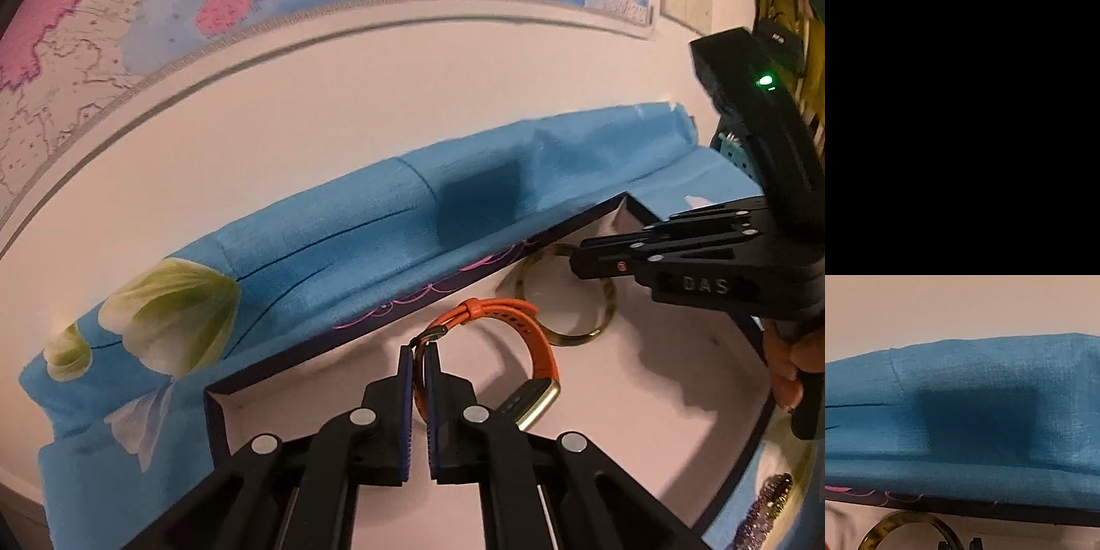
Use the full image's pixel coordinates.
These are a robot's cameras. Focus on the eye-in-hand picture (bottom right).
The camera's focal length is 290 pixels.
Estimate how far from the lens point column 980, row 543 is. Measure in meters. I'd say 0.102 meters.
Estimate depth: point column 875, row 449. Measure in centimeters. Around 22.0 centimeters.
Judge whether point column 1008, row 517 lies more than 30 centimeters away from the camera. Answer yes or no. no
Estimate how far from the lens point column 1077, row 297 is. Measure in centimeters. 14.4 centimeters, roughly.
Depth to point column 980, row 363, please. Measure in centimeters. 16.9 centimeters or so.
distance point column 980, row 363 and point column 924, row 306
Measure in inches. Looks like 1.9 inches.
